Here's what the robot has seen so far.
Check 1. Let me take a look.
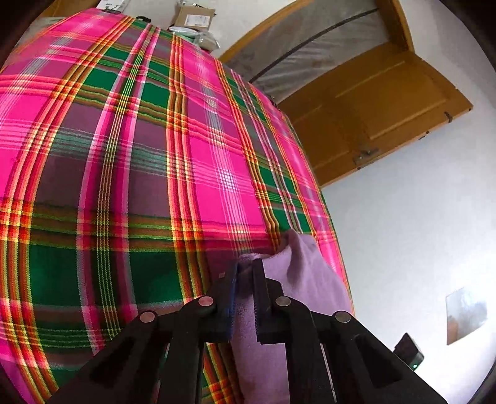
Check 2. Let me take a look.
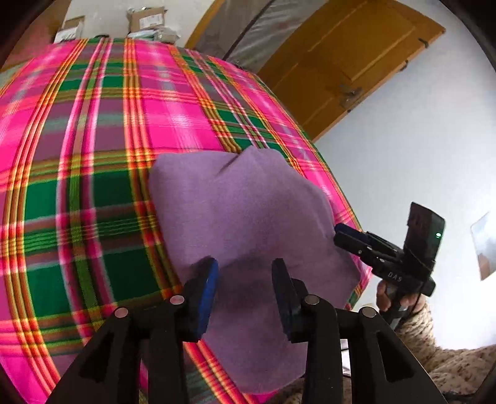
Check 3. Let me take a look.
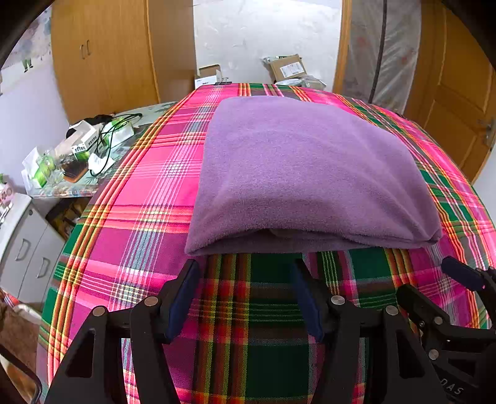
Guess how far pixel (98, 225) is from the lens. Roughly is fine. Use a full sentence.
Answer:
The z-distance from the camera to pixel (98, 225) is 6 in.
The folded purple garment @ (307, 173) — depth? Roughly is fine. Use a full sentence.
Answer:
The range from the camera to the folded purple garment @ (307, 173) is 4 in.
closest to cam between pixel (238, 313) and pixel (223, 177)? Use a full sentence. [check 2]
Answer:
Of pixel (238, 313) and pixel (223, 177), the camera is closer to pixel (238, 313).
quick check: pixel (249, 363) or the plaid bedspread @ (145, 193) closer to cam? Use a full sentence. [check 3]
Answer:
Checking pixel (249, 363) against the plaid bedspread @ (145, 193), the one with less depth is pixel (249, 363).
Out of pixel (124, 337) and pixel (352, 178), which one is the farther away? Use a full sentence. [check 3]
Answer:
Of the pair pixel (124, 337) and pixel (352, 178), the one farther out is pixel (352, 178).
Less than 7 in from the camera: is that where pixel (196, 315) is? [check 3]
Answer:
Yes.
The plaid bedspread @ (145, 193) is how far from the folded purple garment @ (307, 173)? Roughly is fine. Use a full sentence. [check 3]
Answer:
The straight-line distance between the folded purple garment @ (307, 173) and the plaid bedspread @ (145, 193) is 6 in.
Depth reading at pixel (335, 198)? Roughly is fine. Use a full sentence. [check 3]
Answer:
Pixel (335, 198) sits 4 in from the camera.
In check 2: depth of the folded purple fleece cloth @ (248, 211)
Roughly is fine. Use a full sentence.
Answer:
The range from the camera to the folded purple fleece cloth @ (248, 211) is 7 in.
